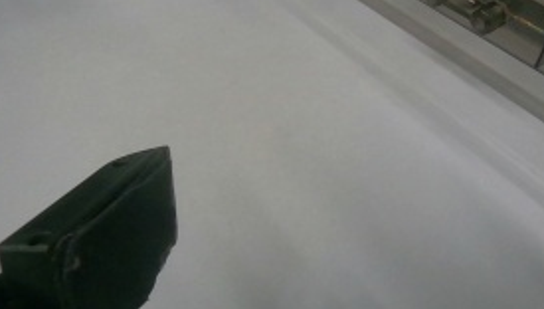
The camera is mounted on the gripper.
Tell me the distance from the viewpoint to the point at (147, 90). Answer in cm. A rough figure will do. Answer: around 22 cm
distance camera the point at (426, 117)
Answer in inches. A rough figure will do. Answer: around 8 in
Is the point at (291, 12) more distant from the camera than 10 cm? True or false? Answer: true
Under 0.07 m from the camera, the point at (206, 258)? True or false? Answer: false
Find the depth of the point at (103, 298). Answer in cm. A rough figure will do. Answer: around 7 cm
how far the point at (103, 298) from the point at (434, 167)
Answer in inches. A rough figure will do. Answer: around 6 in
